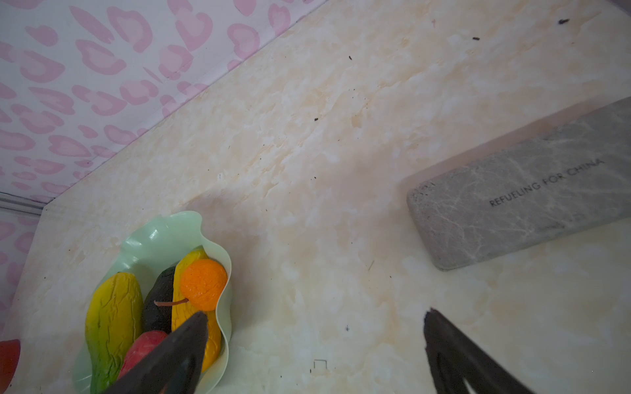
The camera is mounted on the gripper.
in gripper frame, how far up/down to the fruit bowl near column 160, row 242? 9.3 cm down
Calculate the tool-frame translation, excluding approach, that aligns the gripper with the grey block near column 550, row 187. 16.3 cm right, 2.5 cm up
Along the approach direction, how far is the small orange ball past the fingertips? About 10.4 cm
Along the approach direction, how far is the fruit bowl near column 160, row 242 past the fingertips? About 17.5 cm
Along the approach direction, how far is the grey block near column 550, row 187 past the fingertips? About 7.3 cm
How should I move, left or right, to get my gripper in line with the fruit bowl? Left
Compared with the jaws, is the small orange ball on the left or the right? Left
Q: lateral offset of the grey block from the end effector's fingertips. 16.3 cm right
